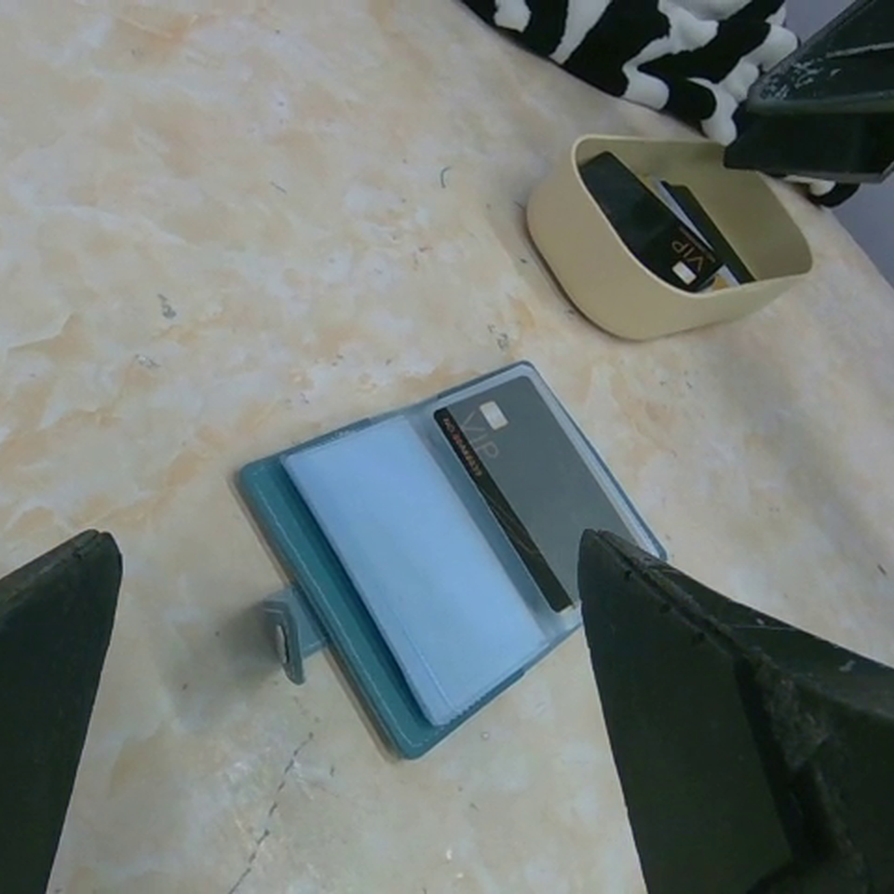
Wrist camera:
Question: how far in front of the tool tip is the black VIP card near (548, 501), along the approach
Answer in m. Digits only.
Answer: 0.099

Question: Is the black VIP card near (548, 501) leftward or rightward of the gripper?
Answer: right

